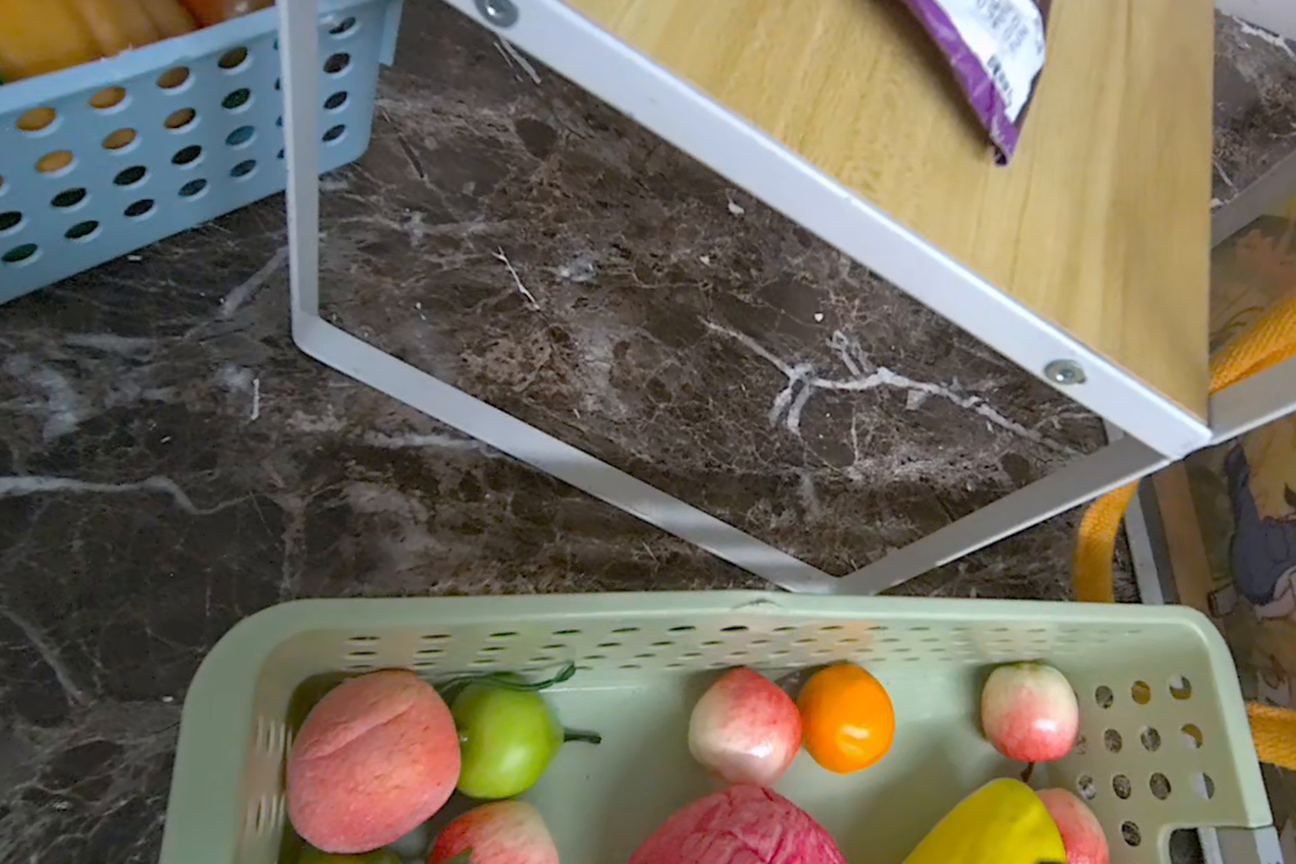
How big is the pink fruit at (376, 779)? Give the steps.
Actual size ≈ 3.6 cm
Edges: (331, 689), (403, 833)
Size in pixels = √((403 - 331)² + (833 - 689)²) = 161 px
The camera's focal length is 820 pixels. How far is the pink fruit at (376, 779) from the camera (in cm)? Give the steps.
Distance from the camera = focal length · actual size / size in pixels = 820 · 3.6 / 161 = 18.3 cm
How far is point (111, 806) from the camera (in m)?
0.21
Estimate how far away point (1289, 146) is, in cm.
59.6
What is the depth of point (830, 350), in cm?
35.3
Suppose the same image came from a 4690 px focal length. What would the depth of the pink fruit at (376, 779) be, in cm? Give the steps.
Distance from the camera = focal length · actual size / size in pixels = 4690 · 3.6 / 161 = 104.9 cm
